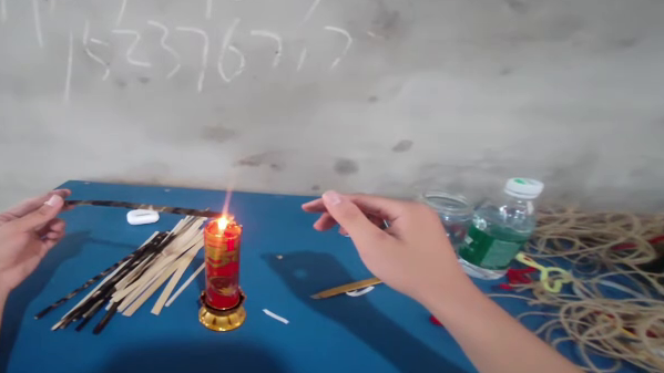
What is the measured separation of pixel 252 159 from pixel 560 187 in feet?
2.027

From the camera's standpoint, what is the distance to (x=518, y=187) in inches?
19.48

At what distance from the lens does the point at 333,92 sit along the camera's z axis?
0.661 m

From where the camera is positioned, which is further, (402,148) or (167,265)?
(402,148)

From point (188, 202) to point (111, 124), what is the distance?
28.3cm

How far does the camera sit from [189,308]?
39.5cm

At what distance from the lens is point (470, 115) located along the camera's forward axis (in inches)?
28.45

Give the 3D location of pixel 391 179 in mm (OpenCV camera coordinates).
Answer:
(113, -19, 789)

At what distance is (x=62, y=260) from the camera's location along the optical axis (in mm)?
418

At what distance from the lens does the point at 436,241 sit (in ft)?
0.961

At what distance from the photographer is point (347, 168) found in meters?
0.766

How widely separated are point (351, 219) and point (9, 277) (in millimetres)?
341

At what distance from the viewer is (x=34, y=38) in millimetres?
513

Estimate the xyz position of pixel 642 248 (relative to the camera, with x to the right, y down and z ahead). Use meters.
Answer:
(0.401, 0.110, 0.613)

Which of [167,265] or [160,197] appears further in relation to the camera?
[160,197]

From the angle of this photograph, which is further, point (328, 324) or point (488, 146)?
point (488, 146)

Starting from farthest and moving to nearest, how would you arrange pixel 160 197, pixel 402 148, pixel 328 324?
pixel 402 148 > pixel 160 197 > pixel 328 324

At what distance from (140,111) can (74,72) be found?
159 millimetres

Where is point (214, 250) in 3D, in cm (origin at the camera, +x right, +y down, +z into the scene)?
(-11.3, 8.3, 32.2)

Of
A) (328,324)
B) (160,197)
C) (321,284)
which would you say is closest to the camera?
(328,324)

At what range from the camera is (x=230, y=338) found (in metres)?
0.371

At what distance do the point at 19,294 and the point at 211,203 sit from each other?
14.68 inches

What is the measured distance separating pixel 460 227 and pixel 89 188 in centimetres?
71.3
